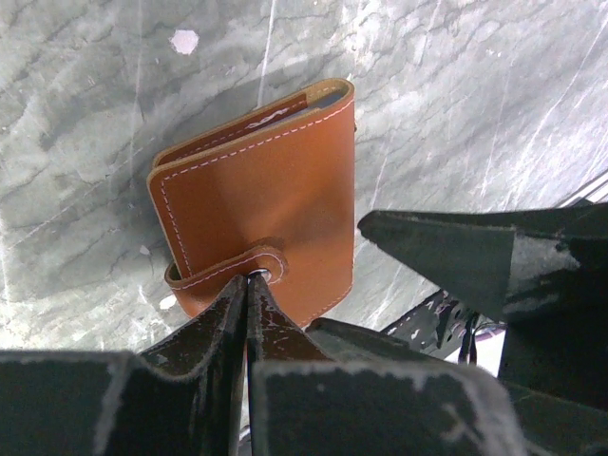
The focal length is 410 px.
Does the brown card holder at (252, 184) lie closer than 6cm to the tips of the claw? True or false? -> True
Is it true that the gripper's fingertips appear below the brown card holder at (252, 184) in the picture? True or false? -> True
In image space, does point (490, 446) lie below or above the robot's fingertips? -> Below
